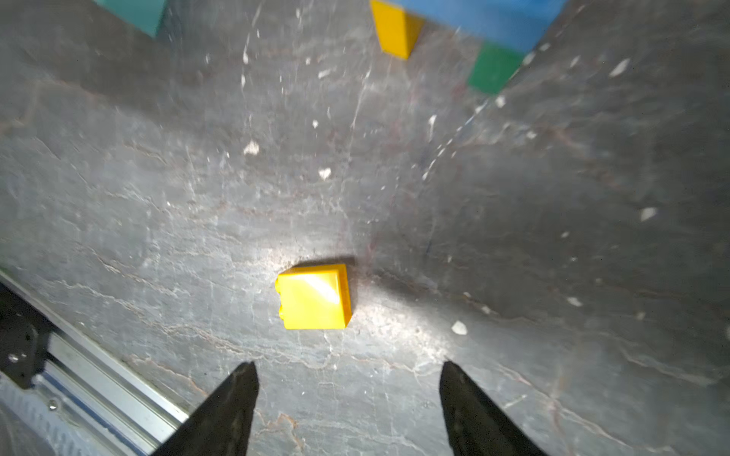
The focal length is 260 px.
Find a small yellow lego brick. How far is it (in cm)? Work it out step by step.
Pixel: (313, 288)
Edges: (281, 301), (349, 295)
Size in pixels = √((349 - 281)² + (301 - 295)²) = 68 px
Physical size ≈ 4.0 cm
Depth = focal length · physical size / size in pixels = 260 · 4.0 / 68 = 15.3 cm
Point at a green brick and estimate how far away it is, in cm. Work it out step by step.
Pixel: (485, 73)
Edges: (475, 62), (511, 76)
Size in pixels = √((511 - 475)² + (76 - 62)²) = 39 px
Physical size ≈ 1.6 cm
Depth = focal length · physical size / size in pixels = 260 · 1.6 / 39 = 10.7 cm
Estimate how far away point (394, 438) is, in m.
0.159
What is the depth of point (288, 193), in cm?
16.2
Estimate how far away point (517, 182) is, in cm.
12.9
